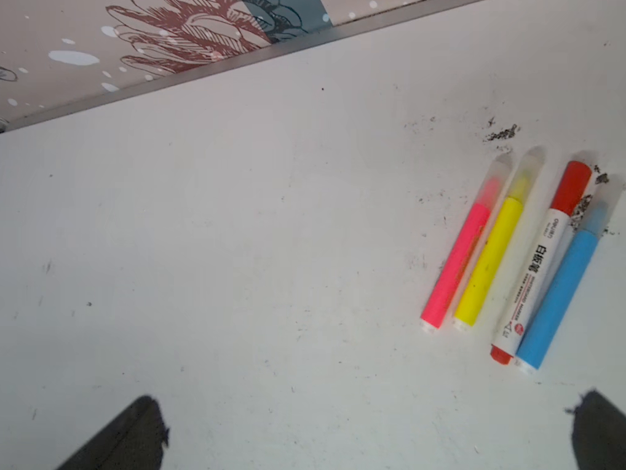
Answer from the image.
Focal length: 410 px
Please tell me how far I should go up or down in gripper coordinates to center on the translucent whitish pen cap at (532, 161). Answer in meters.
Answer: 0.047 meters down
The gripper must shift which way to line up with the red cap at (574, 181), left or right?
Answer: right
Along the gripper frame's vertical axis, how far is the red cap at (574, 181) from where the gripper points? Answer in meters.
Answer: 0.049 meters down
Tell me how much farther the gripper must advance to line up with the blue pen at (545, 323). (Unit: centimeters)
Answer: 14.6 centimeters
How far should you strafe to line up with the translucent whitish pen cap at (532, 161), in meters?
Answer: 0.128 meters right
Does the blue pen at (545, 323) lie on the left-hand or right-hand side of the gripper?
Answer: right
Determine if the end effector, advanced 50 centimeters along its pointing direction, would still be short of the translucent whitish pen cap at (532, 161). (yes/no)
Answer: no
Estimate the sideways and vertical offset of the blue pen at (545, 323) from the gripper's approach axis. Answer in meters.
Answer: 0.117 meters right, 0.116 meters down
